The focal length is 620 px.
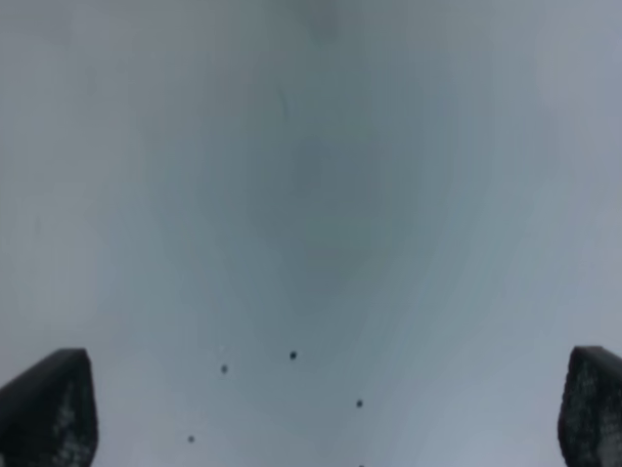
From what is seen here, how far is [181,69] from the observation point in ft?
0.799

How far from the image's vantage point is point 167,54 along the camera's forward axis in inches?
9.55

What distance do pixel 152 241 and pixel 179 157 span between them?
0.035 m

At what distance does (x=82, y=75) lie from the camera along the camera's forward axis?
0.243 meters

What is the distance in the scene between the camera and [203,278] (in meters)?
0.253

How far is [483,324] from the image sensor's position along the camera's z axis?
257 mm

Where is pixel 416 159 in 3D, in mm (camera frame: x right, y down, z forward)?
(42, -30, 250)

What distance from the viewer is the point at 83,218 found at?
249mm

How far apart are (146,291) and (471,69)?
0.514ft

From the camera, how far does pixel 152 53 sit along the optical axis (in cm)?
24.2

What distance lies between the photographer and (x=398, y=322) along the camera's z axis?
0.257 meters

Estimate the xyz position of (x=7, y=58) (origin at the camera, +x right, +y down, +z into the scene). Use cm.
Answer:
(-11.7, -6.7, 24.1)

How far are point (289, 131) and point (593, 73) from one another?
0.400 ft

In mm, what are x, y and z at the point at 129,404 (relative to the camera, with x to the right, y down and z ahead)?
(-75, 70, 258)

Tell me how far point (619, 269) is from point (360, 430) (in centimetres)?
12.5

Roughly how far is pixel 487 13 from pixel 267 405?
0.179 meters

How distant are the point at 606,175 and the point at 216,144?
0.512 feet

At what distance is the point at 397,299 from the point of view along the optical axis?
25.6cm
